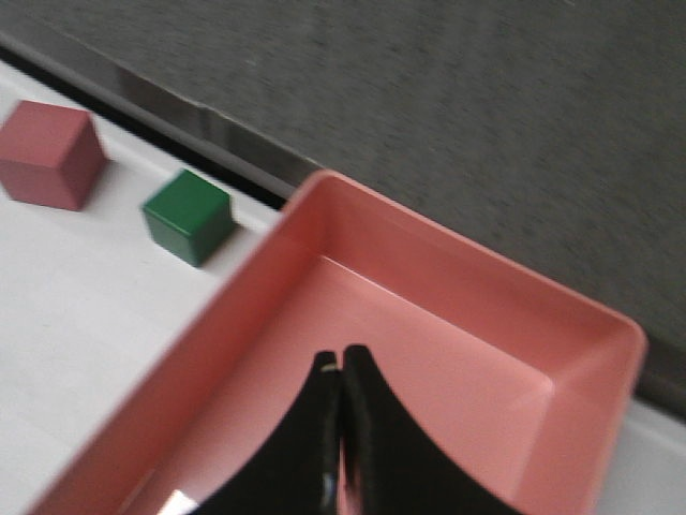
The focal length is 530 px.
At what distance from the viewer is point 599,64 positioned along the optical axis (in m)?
0.486

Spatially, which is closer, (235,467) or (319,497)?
(319,497)

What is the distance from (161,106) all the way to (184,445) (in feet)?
0.836

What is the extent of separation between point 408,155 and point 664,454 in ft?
0.966

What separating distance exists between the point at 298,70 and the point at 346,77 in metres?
0.040

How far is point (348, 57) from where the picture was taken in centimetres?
44.7

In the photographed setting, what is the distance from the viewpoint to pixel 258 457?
2.91 inches

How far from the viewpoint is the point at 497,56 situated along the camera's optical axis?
0.474 metres

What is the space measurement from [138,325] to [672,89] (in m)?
0.501

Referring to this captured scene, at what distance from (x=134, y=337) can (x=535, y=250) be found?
298 millimetres

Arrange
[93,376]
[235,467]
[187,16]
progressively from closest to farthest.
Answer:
1. [235,467]
2. [93,376]
3. [187,16]

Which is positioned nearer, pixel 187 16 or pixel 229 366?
pixel 229 366

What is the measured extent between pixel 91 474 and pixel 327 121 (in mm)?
276

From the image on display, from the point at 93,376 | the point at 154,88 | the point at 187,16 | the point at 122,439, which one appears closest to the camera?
the point at 122,439

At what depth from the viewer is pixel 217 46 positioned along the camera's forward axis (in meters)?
0.431

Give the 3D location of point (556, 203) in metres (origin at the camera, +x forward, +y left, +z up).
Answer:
(0.391, -0.160, 0.031)

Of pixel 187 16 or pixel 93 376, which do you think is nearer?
pixel 93 376

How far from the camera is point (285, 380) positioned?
385 mm

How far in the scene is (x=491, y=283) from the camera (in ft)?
1.175

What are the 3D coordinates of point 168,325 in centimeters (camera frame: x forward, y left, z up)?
(40.6, 13.1, -6.2)

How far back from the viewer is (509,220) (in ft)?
1.240

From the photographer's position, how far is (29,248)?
42.4 centimetres

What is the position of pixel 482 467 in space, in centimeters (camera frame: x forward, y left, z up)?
(37.2, -10.0, -15.5)
